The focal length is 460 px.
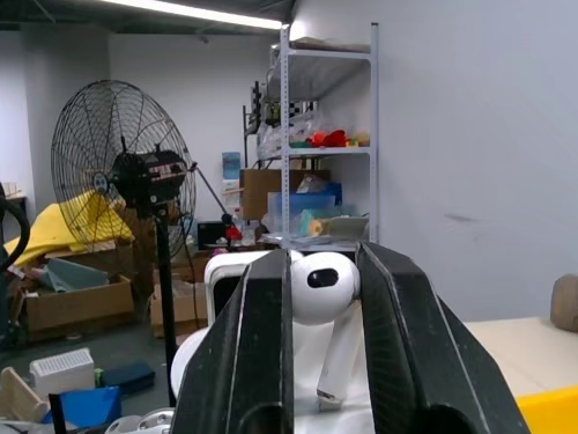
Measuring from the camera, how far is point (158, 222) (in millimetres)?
1228

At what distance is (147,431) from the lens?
0.255 meters

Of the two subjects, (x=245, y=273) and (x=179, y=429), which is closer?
(x=179, y=429)

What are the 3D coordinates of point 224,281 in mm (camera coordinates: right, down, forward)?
(-24, 24, 173)

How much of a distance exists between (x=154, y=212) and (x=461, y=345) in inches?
46.88

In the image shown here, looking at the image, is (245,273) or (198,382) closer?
(198,382)

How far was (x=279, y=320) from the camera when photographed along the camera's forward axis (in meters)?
0.069

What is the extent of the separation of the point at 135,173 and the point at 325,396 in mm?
1117

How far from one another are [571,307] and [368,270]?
82.4cm

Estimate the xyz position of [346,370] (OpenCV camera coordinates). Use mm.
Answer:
(14, 37, 110)

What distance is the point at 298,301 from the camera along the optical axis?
0.318 feet

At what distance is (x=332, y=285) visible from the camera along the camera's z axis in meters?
0.097

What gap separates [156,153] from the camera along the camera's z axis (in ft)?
3.818

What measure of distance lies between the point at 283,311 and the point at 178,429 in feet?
0.076

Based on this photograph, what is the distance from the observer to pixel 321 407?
116 millimetres

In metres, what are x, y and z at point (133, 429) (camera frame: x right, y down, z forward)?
(-0.089, 0.121, 0.258)

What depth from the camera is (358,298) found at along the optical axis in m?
0.101

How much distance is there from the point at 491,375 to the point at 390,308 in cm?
1.7

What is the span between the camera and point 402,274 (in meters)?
0.078
